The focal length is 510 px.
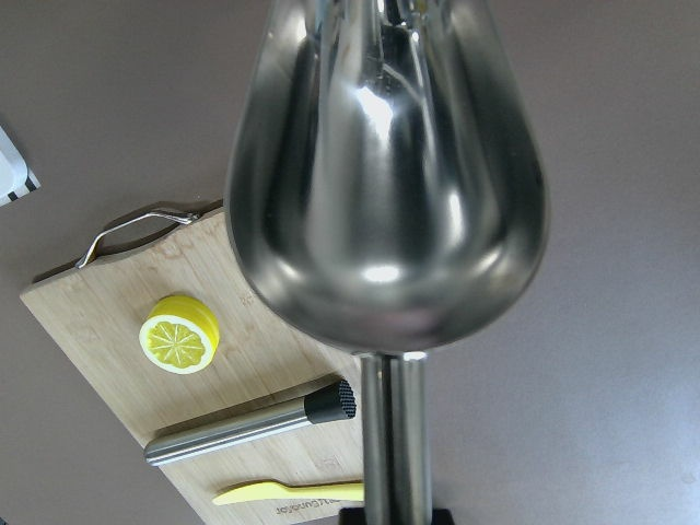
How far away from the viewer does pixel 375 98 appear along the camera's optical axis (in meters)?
0.115

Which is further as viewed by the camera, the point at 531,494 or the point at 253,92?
the point at 531,494

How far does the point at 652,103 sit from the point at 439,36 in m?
0.268

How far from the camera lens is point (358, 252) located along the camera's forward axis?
115 mm

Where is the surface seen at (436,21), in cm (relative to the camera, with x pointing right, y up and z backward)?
(2.1, 5.8, -12.3)

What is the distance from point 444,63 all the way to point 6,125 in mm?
371

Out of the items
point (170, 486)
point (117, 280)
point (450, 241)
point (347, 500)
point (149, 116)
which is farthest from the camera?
point (170, 486)

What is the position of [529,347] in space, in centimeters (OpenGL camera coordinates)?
(14.6, -7.1, -41.4)

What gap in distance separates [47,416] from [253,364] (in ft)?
0.778

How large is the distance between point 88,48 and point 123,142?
0.064 meters

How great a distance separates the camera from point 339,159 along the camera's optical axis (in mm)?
116

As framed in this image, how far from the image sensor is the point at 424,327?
0.124 m

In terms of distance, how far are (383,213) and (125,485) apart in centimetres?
54.6

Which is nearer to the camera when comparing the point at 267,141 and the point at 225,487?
the point at 267,141

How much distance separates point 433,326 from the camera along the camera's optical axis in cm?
12.5

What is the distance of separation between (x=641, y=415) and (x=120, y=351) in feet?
1.477

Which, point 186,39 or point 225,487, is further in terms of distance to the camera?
point 225,487

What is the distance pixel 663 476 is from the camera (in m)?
0.466

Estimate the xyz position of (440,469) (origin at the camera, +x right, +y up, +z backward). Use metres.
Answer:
(0.085, -0.201, -0.486)

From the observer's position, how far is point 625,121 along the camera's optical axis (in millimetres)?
329

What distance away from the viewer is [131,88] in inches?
13.65

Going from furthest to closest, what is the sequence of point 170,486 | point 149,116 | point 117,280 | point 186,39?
point 170,486 > point 117,280 > point 149,116 > point 186,39

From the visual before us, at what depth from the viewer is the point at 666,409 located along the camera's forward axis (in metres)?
0.430
